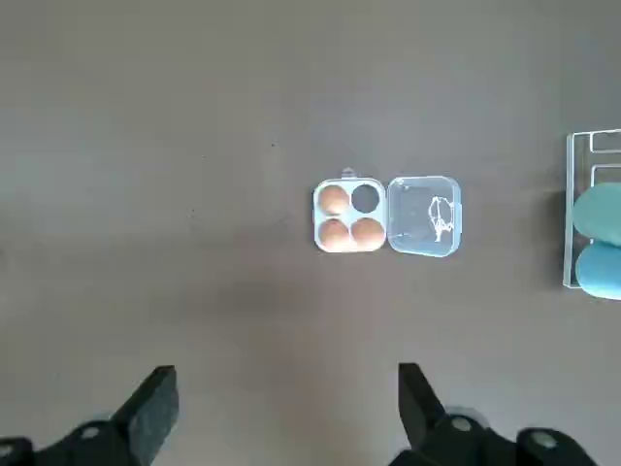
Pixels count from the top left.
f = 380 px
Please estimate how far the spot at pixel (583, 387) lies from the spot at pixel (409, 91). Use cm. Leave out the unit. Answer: 53.4
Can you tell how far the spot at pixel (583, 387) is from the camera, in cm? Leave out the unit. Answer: 58.8
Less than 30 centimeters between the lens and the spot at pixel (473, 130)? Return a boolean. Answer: false
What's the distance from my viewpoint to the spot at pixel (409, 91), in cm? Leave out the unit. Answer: 54.3
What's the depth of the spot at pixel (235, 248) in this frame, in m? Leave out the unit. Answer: 0.579
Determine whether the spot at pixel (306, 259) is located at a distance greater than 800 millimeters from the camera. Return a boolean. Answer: false
